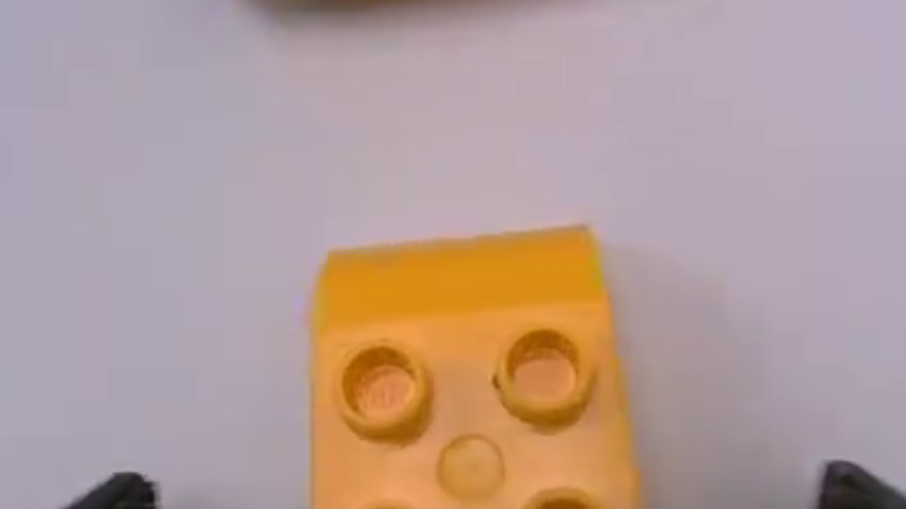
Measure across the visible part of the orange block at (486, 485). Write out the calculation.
Real span ≈ 3.1 cm
Endpoints: (313, 495), (639, 478)
Apparent span = √((639 - 313)² + (495 - 478)²) = 326 px
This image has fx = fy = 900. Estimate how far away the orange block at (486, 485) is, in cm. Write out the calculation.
Distance = focal length × real span / apparent span = 900 × 3.1 / 326 = 8.6 cm
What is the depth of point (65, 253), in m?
0.13
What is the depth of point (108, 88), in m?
0.14
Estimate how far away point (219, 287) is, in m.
0.12
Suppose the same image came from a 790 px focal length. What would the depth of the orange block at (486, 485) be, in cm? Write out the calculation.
Distance = focal length × real span / apparent span = 790 × 3.1 / 326 = 7.5 cm
